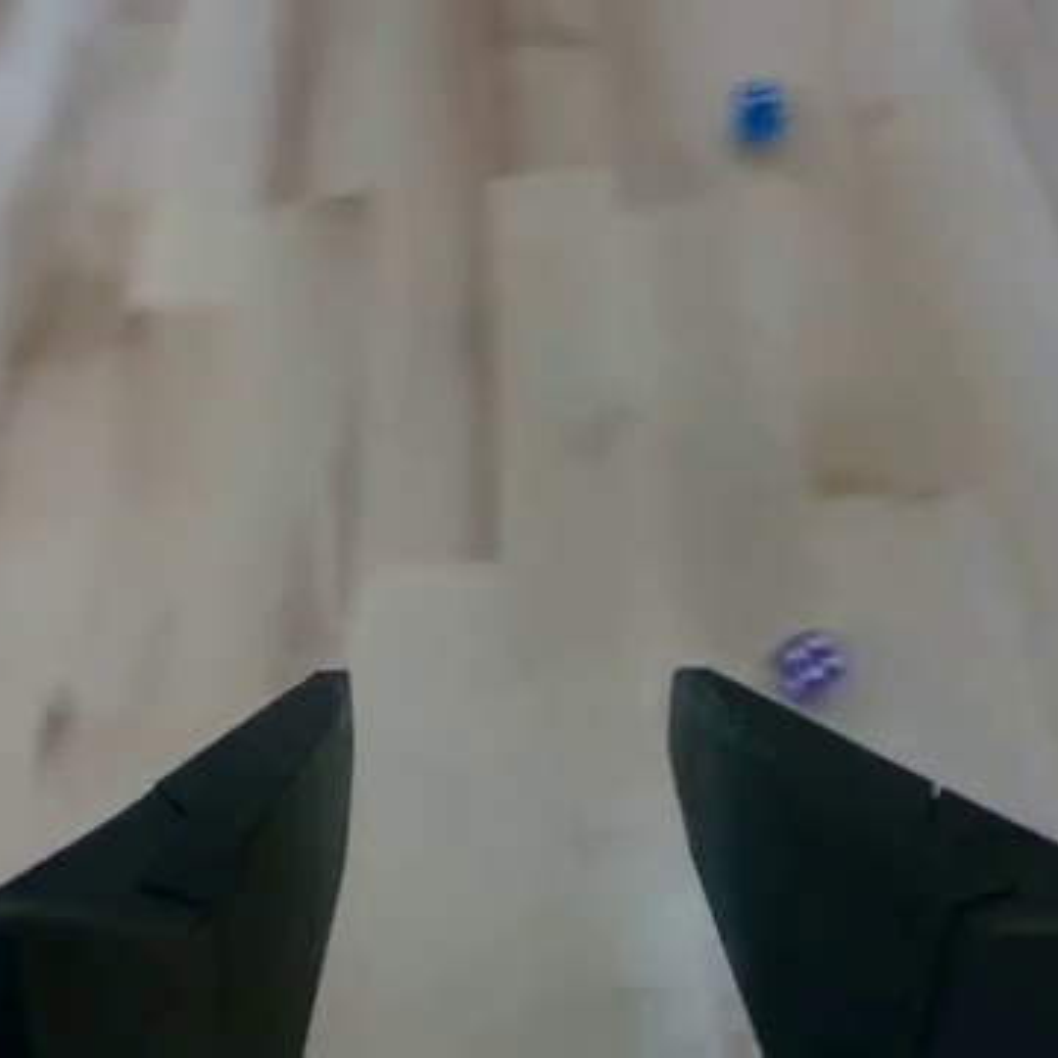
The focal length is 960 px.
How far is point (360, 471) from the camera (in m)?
0.29
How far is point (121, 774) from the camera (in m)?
0.26
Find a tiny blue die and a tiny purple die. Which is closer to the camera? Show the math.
Tiny blue die: pixel (756, 113), depth ≈ 32.8 cm
Tiny purple die: pixel (809, 665), depth ≈ 23.7 cm
Compare the depths: 23.7 < 32.8
Closer: tiny purple die
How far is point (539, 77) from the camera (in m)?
0.37
